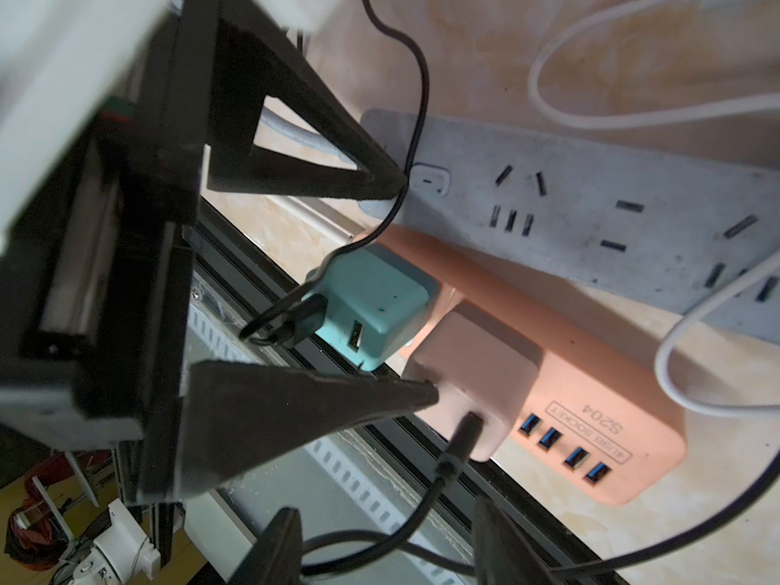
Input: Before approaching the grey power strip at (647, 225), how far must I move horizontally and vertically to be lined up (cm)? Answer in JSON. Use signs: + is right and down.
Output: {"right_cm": 8.5, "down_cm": -6.0}
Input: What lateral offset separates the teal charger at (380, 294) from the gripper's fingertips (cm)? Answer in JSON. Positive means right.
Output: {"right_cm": -0.3}
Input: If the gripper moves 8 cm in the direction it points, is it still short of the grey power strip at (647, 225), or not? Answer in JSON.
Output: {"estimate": false}
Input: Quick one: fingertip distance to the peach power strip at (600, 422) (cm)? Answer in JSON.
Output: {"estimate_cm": 10.3}
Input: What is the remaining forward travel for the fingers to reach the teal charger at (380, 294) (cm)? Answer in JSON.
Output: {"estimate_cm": 7.1}
